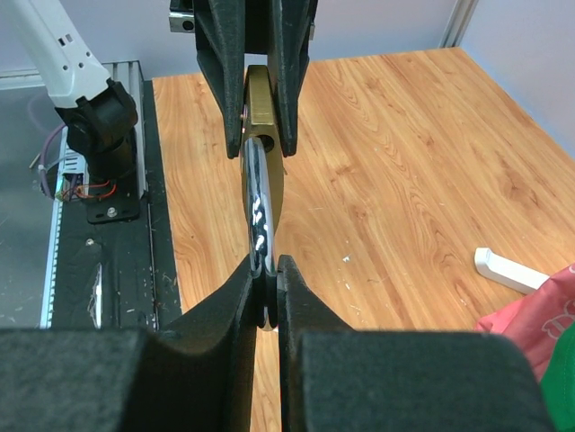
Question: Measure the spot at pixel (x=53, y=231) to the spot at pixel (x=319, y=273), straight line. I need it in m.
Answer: 0.365 meters.

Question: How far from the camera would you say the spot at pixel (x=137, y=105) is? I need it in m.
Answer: 0.700 meters.

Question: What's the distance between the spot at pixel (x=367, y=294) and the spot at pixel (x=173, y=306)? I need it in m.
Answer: 0.245 meters.

